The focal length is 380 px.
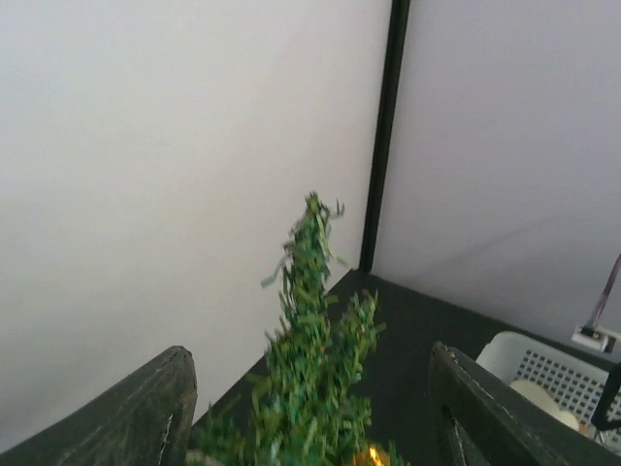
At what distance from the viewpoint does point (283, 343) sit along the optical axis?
14.7 cm

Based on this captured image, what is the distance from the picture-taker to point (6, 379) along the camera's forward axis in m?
0.325

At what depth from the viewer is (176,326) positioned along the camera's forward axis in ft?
1.594

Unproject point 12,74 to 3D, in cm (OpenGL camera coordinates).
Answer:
(-20.7, 11.2, -26.1)

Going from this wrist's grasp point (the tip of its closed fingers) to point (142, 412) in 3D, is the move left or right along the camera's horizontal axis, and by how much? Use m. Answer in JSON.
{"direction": "left", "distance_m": 0.031}

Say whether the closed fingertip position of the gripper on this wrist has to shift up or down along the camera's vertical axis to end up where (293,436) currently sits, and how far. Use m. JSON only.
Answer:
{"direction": "down", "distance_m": 0.045}

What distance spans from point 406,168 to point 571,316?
1.579ft

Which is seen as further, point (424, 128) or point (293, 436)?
point (424, 128)

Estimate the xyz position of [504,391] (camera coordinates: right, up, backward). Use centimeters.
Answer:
(3.4, -2.8, -6.8)

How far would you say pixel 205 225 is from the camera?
0.475 metres

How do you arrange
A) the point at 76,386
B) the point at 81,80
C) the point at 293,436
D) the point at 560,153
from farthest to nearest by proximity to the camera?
the point at 560,153
the point at 76,386
the point at 81,80
the point at 293,436

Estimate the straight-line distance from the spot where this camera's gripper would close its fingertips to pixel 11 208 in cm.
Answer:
30.4

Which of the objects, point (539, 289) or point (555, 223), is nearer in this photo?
point (555, 223)

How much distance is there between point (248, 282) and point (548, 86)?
0.628 m

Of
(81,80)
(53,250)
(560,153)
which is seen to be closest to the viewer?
(81,80)

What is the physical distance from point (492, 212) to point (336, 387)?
0.752 m

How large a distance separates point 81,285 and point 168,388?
0.337 metres

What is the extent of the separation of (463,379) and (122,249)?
37.9cm

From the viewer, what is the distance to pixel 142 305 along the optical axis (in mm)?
428

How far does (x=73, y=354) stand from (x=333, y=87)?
0.524 metres

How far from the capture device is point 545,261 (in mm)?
799

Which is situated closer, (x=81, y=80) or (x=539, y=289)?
(x=81, y=80)

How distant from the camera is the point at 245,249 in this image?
22.19 inches

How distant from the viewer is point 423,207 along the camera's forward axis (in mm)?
896

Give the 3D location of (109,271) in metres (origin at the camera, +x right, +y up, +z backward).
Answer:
(-0.202, -0.036, -0.377)

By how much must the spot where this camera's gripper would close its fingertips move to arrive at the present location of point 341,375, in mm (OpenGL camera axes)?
(13, -32, -82)

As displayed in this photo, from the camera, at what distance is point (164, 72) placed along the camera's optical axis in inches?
14.08
